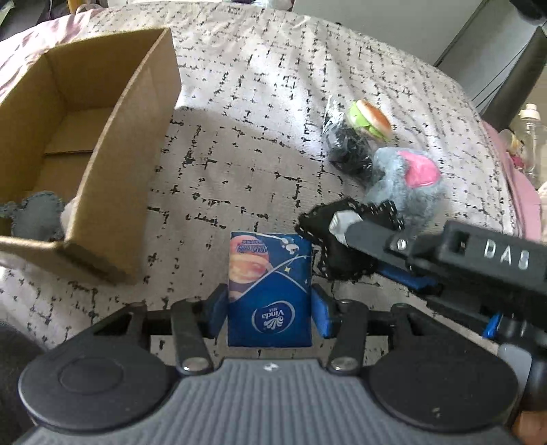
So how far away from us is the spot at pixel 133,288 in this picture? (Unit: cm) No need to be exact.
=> In camera coordinates, the spot at pixel 133,288 has a depth of 17 cm.
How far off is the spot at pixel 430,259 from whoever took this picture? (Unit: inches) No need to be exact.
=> The range from the camera to the spot at pixel 430,259 is 4 in.
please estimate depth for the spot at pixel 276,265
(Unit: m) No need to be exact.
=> From the viewpoint of this photo, the spot at pixel 276,265 is 0.13 m away.
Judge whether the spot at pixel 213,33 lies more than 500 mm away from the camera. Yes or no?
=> no
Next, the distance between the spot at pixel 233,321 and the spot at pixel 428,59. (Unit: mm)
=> The actual distance between the spot at pixel 233,321 and the spot at pixel 428,59 is close to 1737 mm.
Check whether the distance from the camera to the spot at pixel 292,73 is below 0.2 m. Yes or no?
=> no
